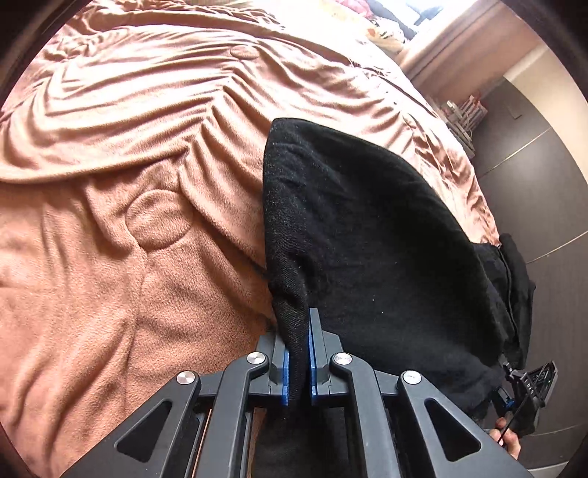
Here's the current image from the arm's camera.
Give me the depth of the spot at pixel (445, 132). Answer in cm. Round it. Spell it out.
Fifty-one centimetres.

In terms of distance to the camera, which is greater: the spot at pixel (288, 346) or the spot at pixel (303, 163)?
The spot at pixel (303, 163).

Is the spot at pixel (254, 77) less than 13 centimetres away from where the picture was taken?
No.

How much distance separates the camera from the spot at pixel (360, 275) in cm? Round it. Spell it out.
Sixteen centimetres.

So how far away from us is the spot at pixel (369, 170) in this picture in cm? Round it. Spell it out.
Sixteen centimetres.

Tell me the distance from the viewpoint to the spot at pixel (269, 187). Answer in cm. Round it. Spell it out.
Thirteen centimetres.

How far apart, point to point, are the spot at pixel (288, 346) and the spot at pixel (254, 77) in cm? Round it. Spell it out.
Thirty-six centimetres.

